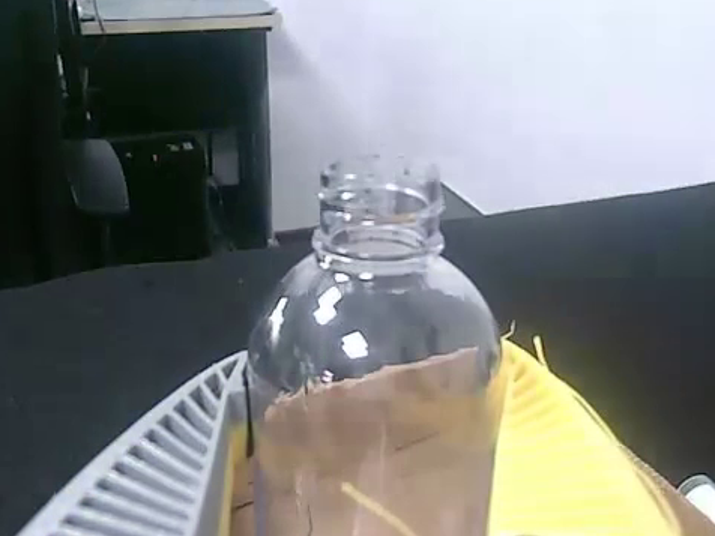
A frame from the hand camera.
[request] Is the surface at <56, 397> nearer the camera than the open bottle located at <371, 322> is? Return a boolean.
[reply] False
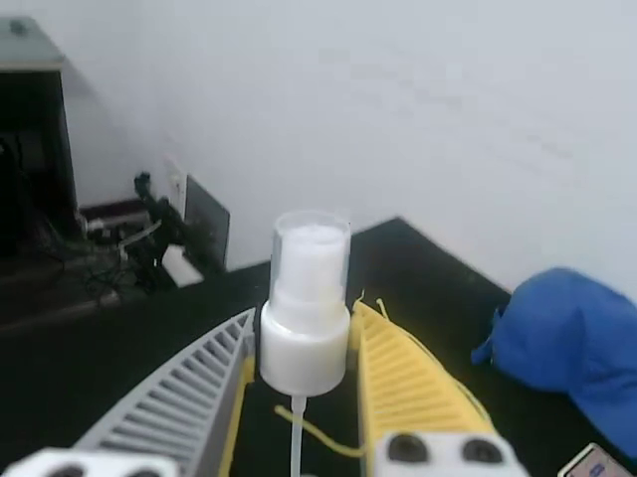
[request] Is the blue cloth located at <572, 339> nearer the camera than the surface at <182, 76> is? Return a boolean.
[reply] True
